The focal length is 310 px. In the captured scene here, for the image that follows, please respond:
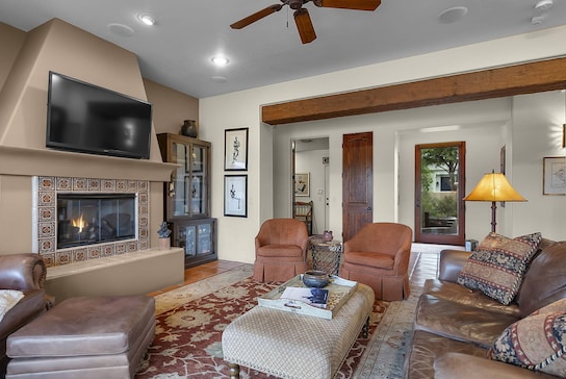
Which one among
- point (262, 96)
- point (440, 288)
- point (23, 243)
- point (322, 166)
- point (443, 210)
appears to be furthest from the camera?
point (322, 166)

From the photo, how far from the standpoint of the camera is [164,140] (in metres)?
4.46

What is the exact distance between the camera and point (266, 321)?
1.72 m

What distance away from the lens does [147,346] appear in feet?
6.64

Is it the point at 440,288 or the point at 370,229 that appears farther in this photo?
the point at 370,229

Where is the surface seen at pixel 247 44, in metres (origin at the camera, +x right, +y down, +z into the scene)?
(-0.42, -1.66, 3.55)

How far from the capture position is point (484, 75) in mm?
3592

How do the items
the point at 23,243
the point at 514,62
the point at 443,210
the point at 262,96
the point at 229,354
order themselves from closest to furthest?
the point at 229,354 → the point at 23,243 → the point at 514,62 → the point at 262,96 → the point at 443,210

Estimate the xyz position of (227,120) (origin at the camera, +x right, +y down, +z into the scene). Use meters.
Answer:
(-0.96, -1.17, 5.22)

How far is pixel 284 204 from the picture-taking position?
6.71 metres

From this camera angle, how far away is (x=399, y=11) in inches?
117

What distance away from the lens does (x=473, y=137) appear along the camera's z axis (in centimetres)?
639

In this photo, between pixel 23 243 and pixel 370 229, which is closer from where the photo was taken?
pixel 23 243

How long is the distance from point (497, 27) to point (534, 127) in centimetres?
193

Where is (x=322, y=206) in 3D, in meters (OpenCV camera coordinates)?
(1.07, 0.49, 8.52)

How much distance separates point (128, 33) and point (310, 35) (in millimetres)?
2049

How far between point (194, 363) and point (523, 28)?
14.3 ft

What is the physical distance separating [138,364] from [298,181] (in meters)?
7.28

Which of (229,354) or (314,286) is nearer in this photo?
(229,354)

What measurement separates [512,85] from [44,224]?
5.07 meters

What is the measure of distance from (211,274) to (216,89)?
2921 millimetres

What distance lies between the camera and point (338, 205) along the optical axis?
629cm

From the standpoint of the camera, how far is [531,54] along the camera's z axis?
3.35 metres
